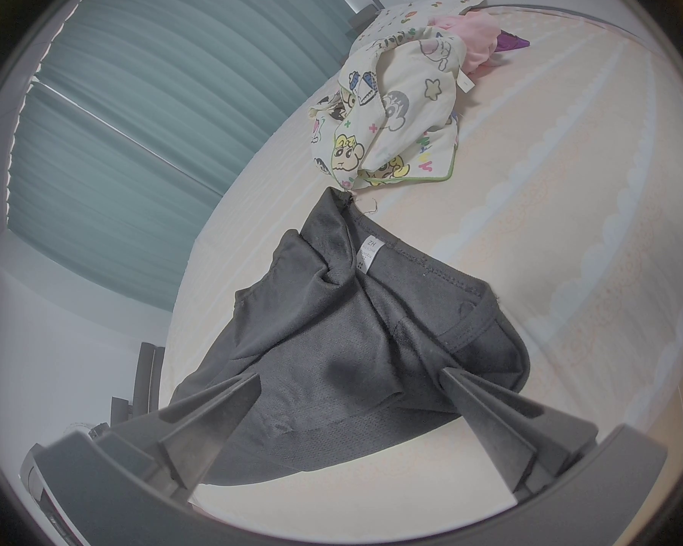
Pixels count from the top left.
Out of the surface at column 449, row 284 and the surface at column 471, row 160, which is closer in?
The surface at column 449, row 284 is nearer the lens.

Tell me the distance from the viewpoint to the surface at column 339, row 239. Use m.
I'd say 0.172 meters.

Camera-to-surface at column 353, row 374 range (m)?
I'd say 0.113 meters.

